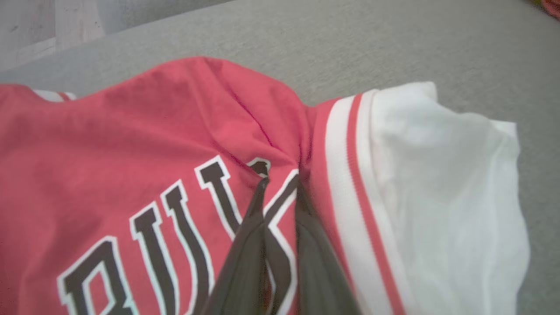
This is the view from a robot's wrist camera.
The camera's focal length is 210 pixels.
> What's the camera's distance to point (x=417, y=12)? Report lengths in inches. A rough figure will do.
Depth: 8 inches.
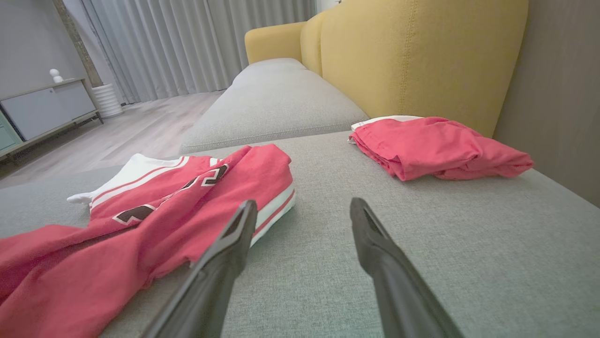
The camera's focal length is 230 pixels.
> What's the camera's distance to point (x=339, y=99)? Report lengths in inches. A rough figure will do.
Depth: 29 inches.
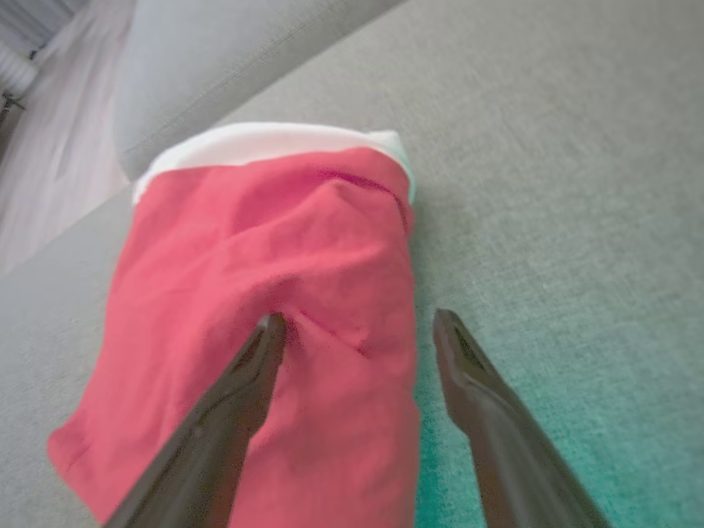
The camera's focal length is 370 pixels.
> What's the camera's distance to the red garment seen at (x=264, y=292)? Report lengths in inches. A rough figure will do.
Depth: 4 inches.
